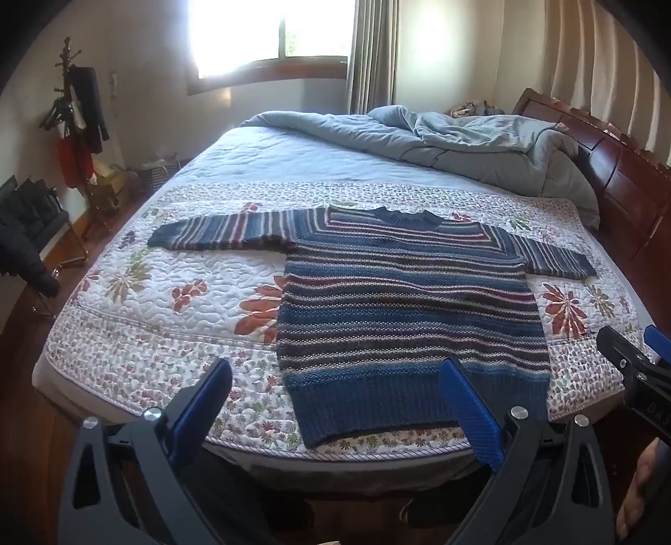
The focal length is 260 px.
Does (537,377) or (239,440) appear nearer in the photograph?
(239,440)

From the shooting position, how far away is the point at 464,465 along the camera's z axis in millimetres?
290

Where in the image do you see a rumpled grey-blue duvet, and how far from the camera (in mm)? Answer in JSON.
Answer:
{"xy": [453, 138], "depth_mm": 884}

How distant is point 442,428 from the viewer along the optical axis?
0.291 meters

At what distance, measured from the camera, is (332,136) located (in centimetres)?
113.2

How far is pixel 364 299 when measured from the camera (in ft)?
1.379

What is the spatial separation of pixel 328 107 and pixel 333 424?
2177mm

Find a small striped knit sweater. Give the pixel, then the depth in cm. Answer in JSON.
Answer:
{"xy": [403, 294], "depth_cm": 42.5}

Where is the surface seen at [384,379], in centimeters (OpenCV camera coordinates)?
(6.8, 13.1, 33.4)

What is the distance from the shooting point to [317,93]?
165.5cm

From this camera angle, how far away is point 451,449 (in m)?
0.274

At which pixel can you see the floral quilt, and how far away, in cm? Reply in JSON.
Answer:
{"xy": [168, 302], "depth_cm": 40.1}

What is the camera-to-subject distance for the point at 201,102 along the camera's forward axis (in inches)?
62.37

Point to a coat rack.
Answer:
(76, 122)

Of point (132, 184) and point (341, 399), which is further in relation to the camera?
point (132, 184)

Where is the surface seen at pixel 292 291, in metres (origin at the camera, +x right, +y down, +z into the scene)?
(-0.073, 0.011, 0.429)

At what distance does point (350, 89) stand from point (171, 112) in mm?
1607

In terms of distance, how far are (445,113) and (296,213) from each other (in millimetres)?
1943

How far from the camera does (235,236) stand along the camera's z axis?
537mm

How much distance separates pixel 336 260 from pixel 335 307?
0.113 metres

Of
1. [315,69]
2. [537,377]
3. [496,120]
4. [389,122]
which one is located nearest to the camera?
[537,377]
